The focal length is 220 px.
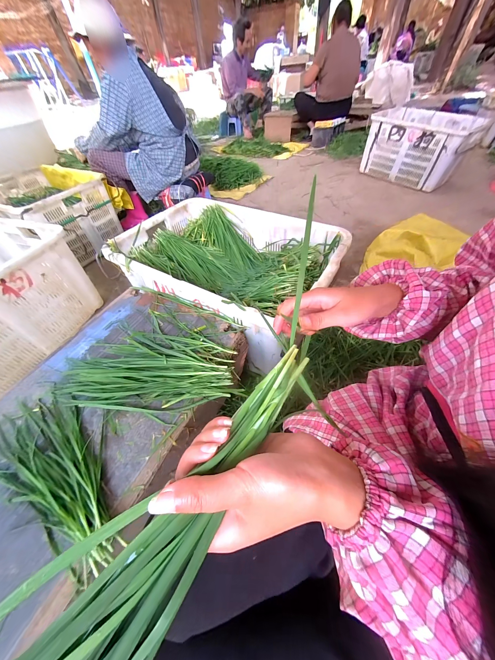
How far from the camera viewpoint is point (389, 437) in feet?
0.778

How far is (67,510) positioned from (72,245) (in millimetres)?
1163

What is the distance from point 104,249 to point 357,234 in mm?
1395

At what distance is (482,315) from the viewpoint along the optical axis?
0.595 feet

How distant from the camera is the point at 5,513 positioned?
35.8 centimetres

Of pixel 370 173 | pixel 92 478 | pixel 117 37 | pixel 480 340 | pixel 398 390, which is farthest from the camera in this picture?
pixel 370 173

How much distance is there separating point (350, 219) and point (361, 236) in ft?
0.742

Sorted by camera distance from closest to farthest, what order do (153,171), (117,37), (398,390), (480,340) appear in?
(480,340) < (398,390) < (117,37) < (153,171)

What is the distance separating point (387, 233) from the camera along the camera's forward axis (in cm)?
106.3

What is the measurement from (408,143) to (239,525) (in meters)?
2.281

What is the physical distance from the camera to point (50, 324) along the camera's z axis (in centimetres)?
89.2

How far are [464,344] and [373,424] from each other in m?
0.119

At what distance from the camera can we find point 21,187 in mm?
1407

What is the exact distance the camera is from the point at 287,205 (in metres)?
1.712

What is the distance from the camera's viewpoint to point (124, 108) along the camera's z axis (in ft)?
3.540

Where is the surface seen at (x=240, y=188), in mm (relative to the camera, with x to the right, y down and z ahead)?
(-56, -1184, 1862)

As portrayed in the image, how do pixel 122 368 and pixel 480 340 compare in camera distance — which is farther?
pixel 122 368

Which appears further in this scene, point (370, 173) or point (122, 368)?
point (370, 173)

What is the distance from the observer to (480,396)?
162 millimetres

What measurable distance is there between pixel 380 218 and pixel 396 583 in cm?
198.4

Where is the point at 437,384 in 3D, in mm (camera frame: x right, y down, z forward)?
(199, 57, 235)

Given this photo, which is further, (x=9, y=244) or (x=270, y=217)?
(x=9, y=244)

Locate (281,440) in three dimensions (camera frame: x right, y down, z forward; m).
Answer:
(0.024, 0.077, 0.156)
